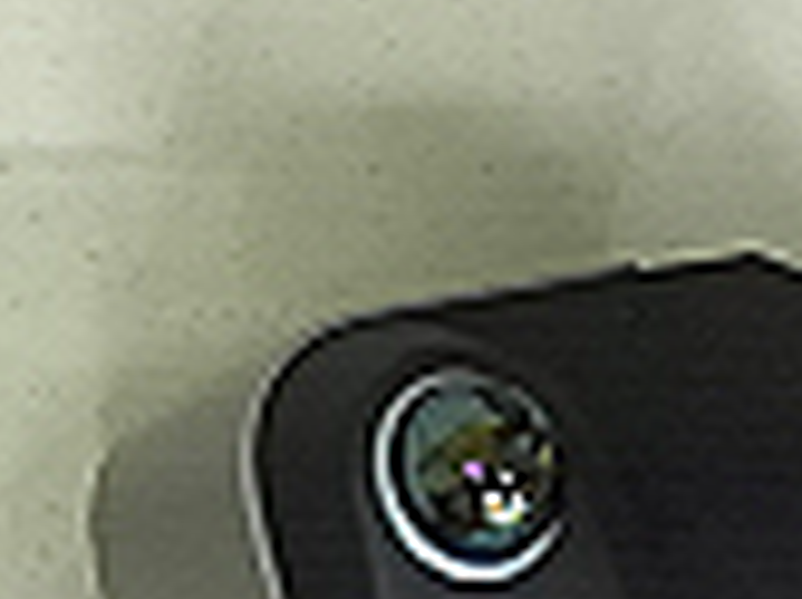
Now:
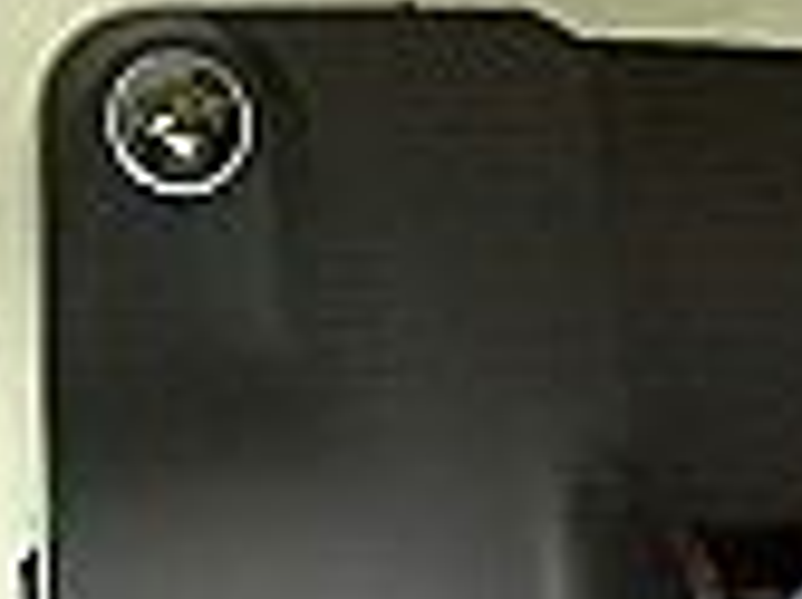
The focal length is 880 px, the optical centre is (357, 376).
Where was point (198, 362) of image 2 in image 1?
out of view
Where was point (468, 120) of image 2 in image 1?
[768, 389]
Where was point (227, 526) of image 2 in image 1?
out of view
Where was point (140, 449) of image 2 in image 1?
out of view
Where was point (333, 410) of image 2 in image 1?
out of view
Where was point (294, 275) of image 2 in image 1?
out of view
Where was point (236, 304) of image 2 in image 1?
out of view
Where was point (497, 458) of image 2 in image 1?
out of view
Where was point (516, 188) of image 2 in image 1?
out of view
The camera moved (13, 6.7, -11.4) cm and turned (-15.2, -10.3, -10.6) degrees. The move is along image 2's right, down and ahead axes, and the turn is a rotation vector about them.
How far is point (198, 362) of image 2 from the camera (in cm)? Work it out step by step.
Same point in image 1: out of view, so can't triangulate
Depth ≈ 32.3 cm
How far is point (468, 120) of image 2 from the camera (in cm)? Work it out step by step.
Same point in image 1: (768, 389)
Lens distortion: small
With the camera's turn undone = (768, 389) rotated by (15.2, 10.3, 10.6) degrees = (1004, 243)
Disparity in x = 1004 - 468 = 536 px
Pixels from centre = 1004 - 357 = 647 px
Depth = (focal length * move right - pixels from centre * move ahead) / disparity = (880 * 13 - 647 * (-11.4)) / 536 = (11440 - (-7375.8)) / 536 = 18815.8 / 536 = 35.1 cm
